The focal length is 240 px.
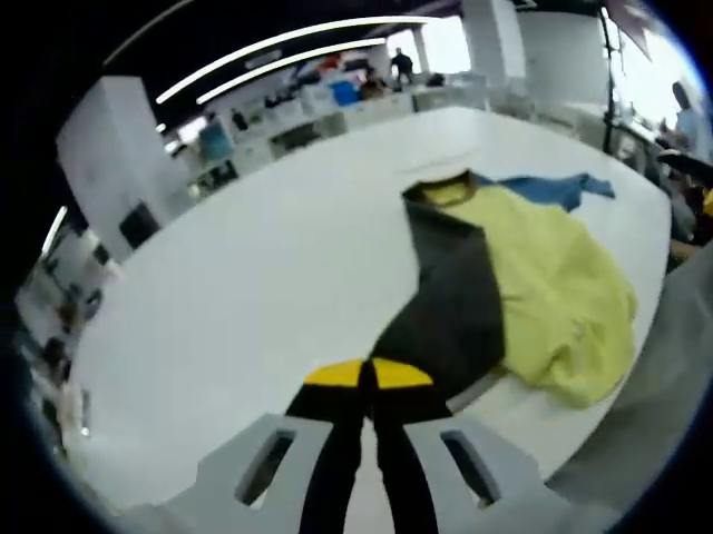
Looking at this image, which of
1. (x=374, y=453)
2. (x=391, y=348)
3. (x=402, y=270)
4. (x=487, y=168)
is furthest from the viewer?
(x=487, y=168)

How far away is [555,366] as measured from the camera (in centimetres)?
14.7

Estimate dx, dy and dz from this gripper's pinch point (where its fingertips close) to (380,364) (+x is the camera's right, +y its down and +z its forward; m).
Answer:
(0.010, -0.002, -0.020)

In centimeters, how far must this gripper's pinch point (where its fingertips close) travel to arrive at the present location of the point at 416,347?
3.2

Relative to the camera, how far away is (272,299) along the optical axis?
0.331 metres

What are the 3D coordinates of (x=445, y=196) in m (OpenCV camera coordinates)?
(0.144, -0.115, 0.401)

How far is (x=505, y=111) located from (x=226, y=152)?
3580 millimetres

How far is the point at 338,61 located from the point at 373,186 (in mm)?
8024

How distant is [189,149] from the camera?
67.27 inches

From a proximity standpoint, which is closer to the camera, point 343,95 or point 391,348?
point 391,348

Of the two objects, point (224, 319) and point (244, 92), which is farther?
point (244, 92)

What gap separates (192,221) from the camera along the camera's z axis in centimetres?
71.6

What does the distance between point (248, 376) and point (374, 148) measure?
711mm

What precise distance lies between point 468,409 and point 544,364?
81 millimetres

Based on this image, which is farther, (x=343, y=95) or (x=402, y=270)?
(x=343, y=95)

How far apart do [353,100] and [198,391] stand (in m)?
2.623

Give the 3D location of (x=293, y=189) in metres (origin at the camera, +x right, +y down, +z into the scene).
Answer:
(-0.197, -0.195, 0.616)

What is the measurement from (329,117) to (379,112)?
0.681 metres

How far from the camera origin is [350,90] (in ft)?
6.582

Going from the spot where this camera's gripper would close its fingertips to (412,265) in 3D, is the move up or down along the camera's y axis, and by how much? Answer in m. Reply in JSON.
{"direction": "up", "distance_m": 0.044}

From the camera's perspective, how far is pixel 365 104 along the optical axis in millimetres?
2013

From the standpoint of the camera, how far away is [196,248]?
53.7cm

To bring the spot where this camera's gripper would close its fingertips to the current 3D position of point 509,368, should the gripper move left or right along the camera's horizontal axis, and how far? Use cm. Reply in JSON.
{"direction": "right", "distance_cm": 14.3}

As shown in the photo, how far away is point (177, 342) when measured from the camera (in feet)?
1.002

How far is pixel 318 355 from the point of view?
25.0 centimetres

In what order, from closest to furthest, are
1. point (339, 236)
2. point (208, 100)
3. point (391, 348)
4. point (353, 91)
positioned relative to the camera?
point (391, 348) → point (339, 236) → point (353, 91) → point (208, 100)

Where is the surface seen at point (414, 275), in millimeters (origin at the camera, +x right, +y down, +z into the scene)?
(64, 19, 302)
